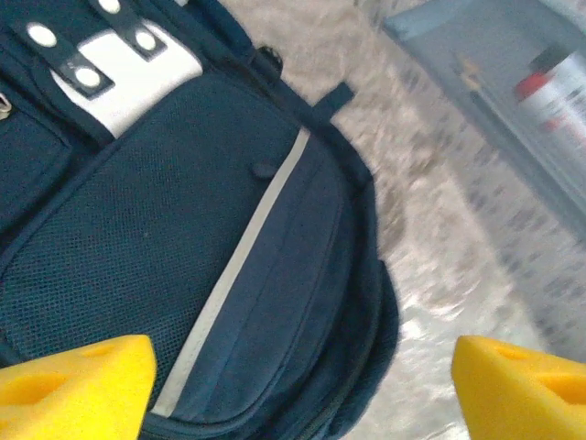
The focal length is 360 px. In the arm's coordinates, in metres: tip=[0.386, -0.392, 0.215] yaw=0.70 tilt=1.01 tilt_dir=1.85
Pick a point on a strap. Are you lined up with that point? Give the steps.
Strap: at (168, 401)
Spot straight below the gripper: (176, 372)
Gap right in the picture ~ -0.002 m
Gap up in the picture ~ -0.014 m
Picture right, in the arm's axes = (cos(yaw), sin(yaw)) = (cos(0.70), sin(0.70)) = (0.765, 0.644)
Picture up, in the arm's axes = (-sin(yaw), cos(yaw)) = (-0.644, 0.765)
Move = gap right * picture right + gap up * picture up = -0.002 * (0.765, 0.644) + (-0.014) * (-0.644, 0.765) = (0.007, -0.012) m
Target = tip + move = (0.386, -0.392) + (0.007, -0.012) = (0.393, -0.404) m
Distance to move = sqrt(0.007**2 + (-0.012)**2) = 0.014 m
Lined up (within 0.02 m)? 0.014 < 0.02, so yes
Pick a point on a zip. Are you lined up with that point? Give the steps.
Zip: at (5, 104)
Spot straight below the gripper: (176, 372)
Gap right in the picture ~ -0.111 m
Gap up in the picture ~ 0.132 m
Picture right, in the arm's axes = (cos(yaw), sin(yaw)) = (cos(0.70), sin(0.70)) = (0.765, 0.644)
Picture up, in the arm's axes = (-sin(yaw), cos(yaw)) = (-0.644, 0.765)
Move = gap right * picture right + gap up * picture up = -0.111 * (0.765, 0.644) + 0.132 * (-0.644, 0.765) = (-0.170, 0.029) m
Target = tip + move = (0.386, -0.392) + (-0.170, 0.029) = (0.216, -0.363) m
Distance to move = sqrt((-0.170)**2 + 0.029**2) = 0.172 m
Lined up (within 0.02 m)? 0.172 >= 0.02, so no
